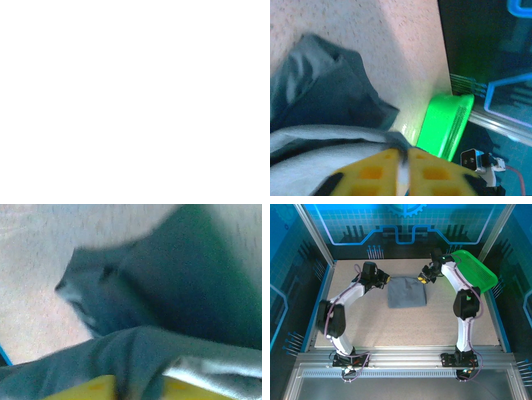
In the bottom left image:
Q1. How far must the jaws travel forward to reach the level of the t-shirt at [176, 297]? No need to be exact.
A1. 124 mm

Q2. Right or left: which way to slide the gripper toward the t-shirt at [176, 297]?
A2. right

